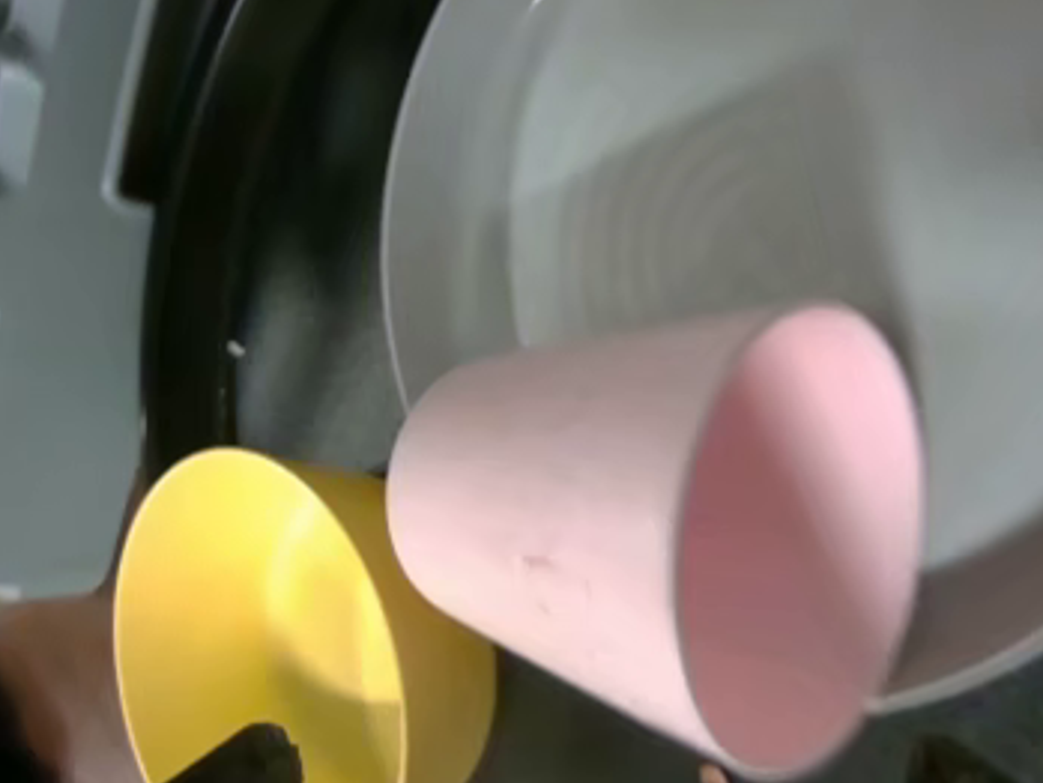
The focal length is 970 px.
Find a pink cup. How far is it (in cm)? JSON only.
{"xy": [661, 545], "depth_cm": 13.5}
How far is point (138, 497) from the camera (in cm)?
36.3
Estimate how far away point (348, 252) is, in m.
0.287
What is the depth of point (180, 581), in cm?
28.2
